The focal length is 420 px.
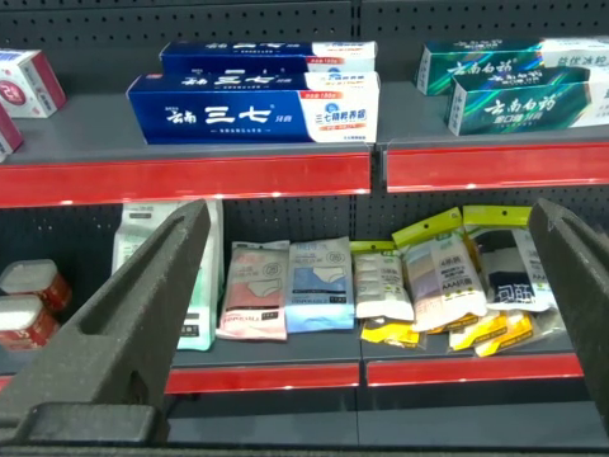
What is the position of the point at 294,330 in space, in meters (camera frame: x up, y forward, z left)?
(-0.184, 0.750, 0.014)

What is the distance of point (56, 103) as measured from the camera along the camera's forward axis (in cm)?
49.1

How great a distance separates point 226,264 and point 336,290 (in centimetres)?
23.7

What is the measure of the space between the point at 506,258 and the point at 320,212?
37.1 cm

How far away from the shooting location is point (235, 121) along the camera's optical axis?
1.312 feet

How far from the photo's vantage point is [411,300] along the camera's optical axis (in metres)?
0.785

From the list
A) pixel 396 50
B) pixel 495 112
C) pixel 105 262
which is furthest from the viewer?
pixel 105 262

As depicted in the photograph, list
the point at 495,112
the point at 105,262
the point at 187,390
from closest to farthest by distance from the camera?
the point at 495,112 → the point at 187,390 → the point at 105,262

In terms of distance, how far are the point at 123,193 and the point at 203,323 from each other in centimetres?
36.5

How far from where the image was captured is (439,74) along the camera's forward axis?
0.462m

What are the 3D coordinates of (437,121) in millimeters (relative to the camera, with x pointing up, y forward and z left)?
(114, 435, -143)

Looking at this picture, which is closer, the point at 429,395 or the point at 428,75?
the point at 428,75

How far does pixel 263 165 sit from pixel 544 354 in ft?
2.175

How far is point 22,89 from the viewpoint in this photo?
45.9 cm

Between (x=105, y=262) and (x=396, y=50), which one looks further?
(x=105, y=262)

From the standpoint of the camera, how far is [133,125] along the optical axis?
0.458 metres

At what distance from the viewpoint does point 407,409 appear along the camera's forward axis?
98.8 centimetres

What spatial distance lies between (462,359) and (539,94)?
510mm

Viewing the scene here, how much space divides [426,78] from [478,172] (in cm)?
13.6

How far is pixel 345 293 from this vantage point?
76.1cm

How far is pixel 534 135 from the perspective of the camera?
0.399 m

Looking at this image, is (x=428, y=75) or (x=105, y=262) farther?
(x=105, y=262)

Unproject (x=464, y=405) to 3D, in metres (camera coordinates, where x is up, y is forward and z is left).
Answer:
(-0.430, 0.979, -0.390)
